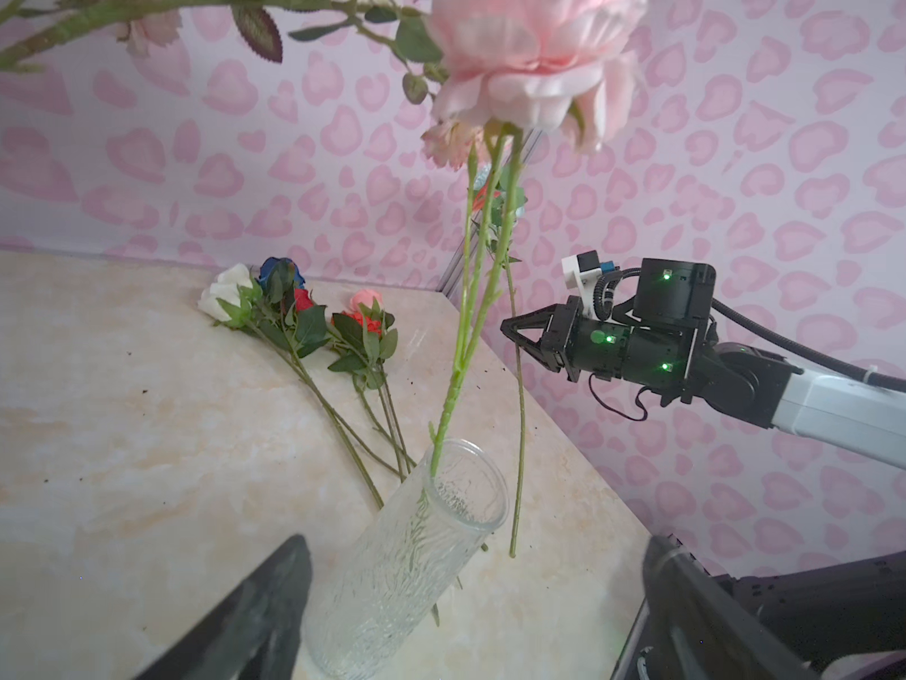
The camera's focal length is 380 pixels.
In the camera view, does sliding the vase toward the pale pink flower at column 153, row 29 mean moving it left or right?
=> left
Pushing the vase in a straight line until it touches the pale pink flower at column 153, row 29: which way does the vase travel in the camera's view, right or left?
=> left
